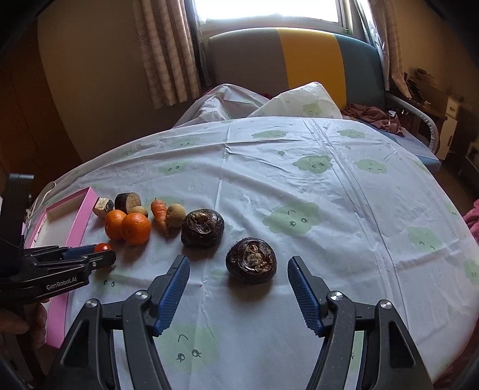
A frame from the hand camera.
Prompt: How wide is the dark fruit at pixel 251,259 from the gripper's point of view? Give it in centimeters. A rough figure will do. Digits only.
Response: 4

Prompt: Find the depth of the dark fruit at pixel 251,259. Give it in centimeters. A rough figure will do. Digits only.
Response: 15

